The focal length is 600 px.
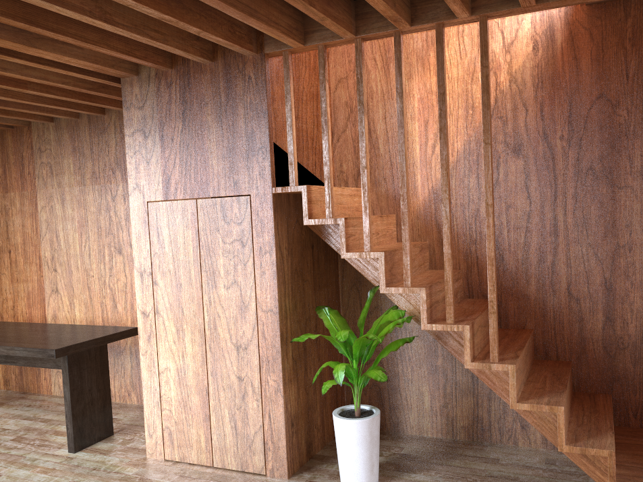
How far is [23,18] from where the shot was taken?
8.37 ft

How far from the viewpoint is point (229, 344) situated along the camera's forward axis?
3361mm

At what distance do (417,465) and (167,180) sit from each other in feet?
7.09

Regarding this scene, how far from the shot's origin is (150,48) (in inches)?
128

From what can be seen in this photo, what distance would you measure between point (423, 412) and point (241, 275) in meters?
1.49

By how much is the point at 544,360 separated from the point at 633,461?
72 cm

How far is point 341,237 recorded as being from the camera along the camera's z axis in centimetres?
303

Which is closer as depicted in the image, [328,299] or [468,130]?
[468,130]

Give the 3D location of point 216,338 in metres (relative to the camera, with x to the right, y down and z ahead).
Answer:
(-0.59, 0.55, 3.39)

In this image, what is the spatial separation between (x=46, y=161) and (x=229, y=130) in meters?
2.50

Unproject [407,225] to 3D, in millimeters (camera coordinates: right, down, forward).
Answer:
(422, -76, 2916)

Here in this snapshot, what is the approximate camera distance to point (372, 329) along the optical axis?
3.29 metres

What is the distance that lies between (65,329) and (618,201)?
12.0 feet

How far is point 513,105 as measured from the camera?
3430mm

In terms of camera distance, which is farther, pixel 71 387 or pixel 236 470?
pixel 71 387

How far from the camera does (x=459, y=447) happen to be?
3.55 m

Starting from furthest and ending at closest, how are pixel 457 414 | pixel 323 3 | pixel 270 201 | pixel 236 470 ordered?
pixel 457 414
pixel 236 470
pixel 270 201
pixel 323 3

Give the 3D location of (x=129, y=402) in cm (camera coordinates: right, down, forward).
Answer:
(-154, 129, 481)

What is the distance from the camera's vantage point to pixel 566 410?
2.78 meters

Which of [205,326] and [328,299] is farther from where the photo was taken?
[328,299]

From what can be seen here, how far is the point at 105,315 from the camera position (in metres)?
4.86

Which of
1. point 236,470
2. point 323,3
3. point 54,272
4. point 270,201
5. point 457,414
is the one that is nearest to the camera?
point 323,3

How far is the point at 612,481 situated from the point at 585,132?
1805 mm
